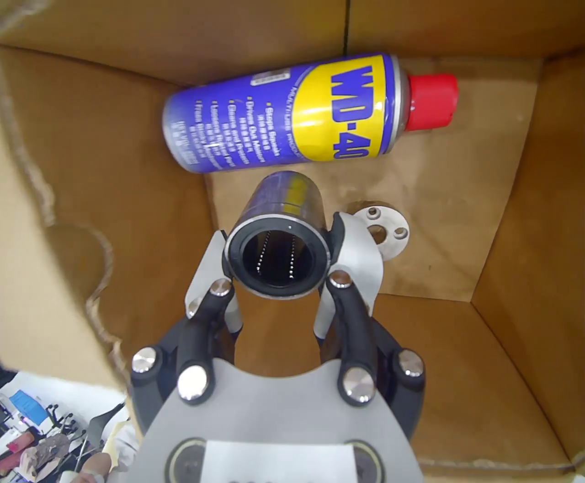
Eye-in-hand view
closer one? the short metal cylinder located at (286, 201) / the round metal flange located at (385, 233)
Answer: Pretty sure it's the short metal cylinder.
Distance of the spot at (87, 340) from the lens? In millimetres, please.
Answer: Around 131 mm.
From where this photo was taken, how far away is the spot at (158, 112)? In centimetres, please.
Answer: It's 17.3 cm away.
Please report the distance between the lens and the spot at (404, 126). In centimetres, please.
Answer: I'd say 13.4 cm.
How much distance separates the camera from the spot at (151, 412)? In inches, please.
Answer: The spot at (151, 412) sits about 2.4 in away.
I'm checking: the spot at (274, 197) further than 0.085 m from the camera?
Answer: yep
